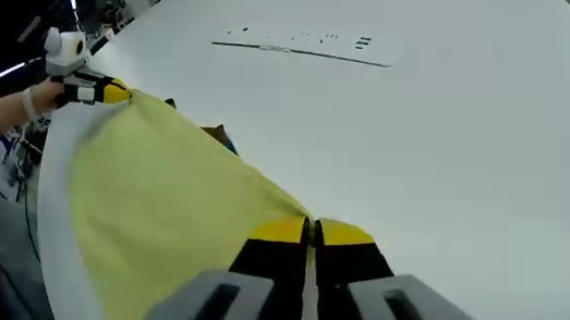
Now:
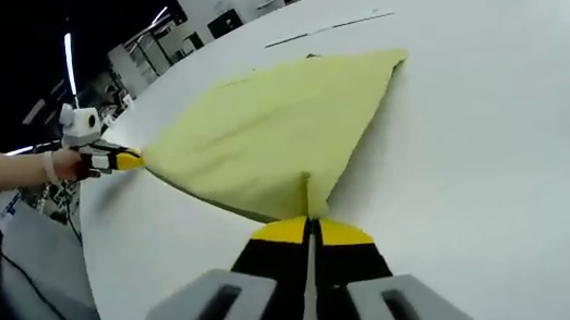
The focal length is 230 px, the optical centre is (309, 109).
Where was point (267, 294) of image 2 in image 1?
on the gripper
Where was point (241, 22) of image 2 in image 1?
out of view
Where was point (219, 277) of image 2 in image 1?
on the gripper
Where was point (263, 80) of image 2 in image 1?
[164, 135]
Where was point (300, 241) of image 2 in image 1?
on the gripper
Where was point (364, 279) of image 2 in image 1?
on the gripper
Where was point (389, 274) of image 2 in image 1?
on the gripper
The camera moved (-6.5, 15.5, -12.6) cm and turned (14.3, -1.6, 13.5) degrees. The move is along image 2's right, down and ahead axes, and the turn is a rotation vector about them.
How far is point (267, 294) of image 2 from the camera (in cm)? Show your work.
Match in image 1: it moves with the camera, so can't triangulate
Depth ≈ 4.8 cm
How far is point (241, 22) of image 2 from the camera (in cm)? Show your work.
Match in image 1: out of view, so can't triangulate
Depth ≈ 259.8 cm
